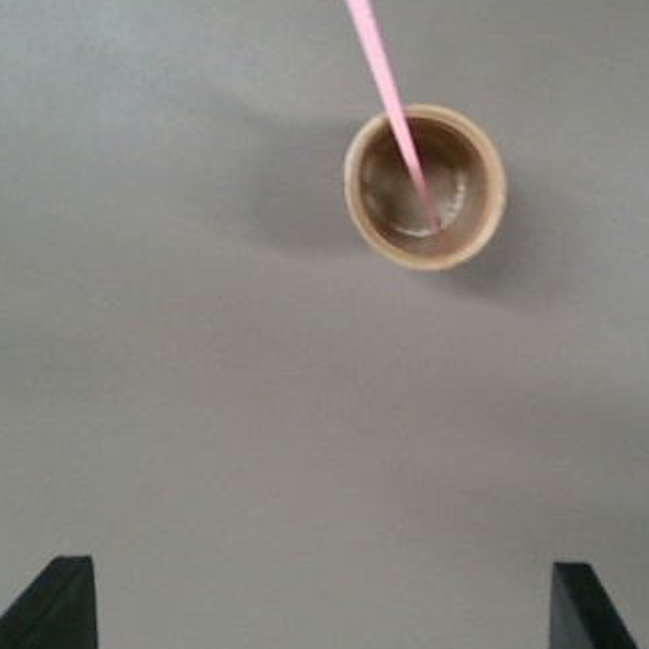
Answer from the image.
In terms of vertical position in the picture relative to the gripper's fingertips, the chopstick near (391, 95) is further up.
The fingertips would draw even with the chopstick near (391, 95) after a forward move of 210 millimetres.
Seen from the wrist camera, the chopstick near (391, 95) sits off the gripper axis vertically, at 130 millimetres up.
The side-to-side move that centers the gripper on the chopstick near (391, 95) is 17 millimetres to the right.
